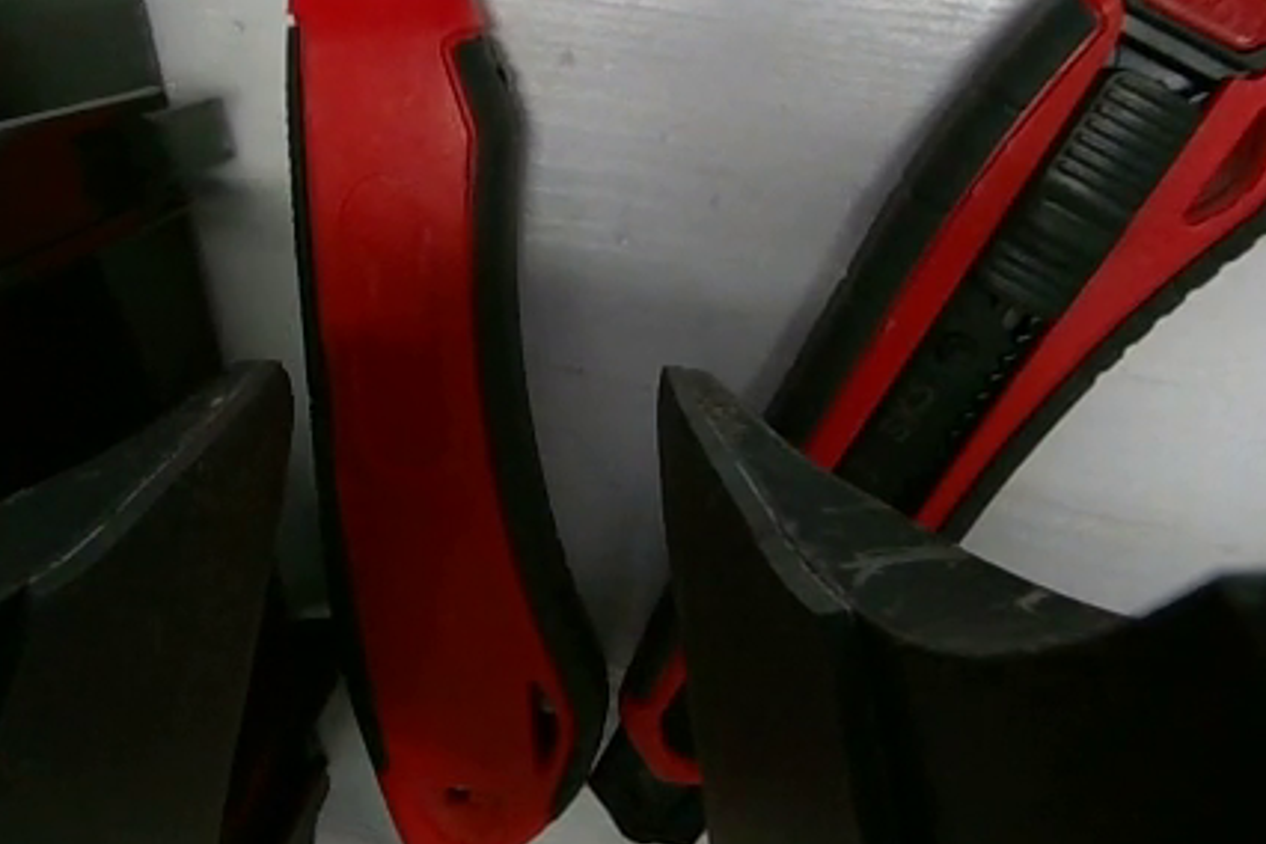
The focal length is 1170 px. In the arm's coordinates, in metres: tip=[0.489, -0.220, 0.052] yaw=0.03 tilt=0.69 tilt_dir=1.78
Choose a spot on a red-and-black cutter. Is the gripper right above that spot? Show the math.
Red-and-black cutter: pixel (1136, 135)
Going straight down, the gripper lands at: (486, 364)
Gap right in the picture ~ 0.081 m
Gap up in the picture ~ 0.034 m
Picture right, in the arm's axes = (cos(yaw), sin(yaw)) = (cos(0.03), sin(0.03)) = (1.000, 0.030)
Picture up, in the arm's axes = (-sin(yaw), cos(yaw)) = (-0.030, 1.000)
Move = gap right * picture right + gap up * picture up = 0.081 * (1.000, 0.030) + 0.034 * (-0.030, 1.000) = (0.080, 0.036) m
Goal = tip + move = (0.489, -0.220) + (0.080, 0.036) = (0.569, -0.184) m
Distance to move = sqrt(0.080**2 + 0.036**2) = 0.088 m
Lined up (within 0.02 m)? 0.088 >= 0.02, so no
